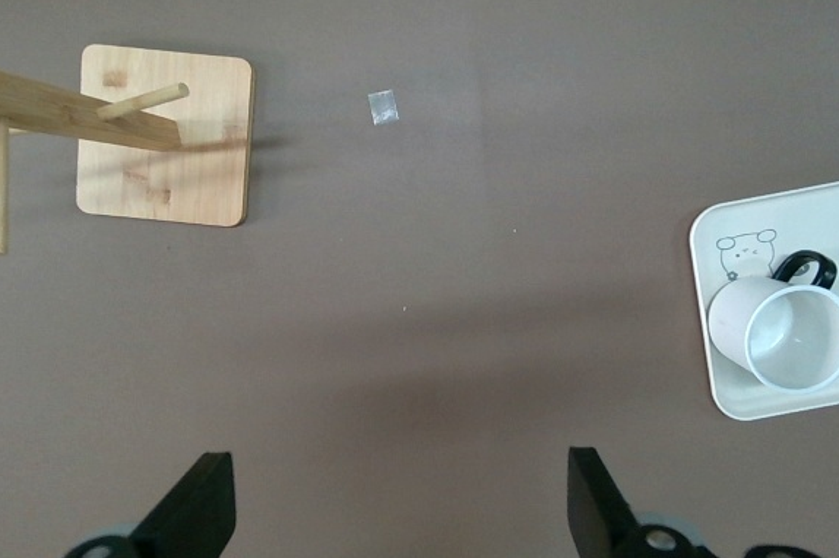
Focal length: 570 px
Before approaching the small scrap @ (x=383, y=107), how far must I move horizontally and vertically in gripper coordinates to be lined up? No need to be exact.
4 centimetres left, 16 centimetres up
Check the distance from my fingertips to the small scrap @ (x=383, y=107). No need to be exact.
43 centimetres
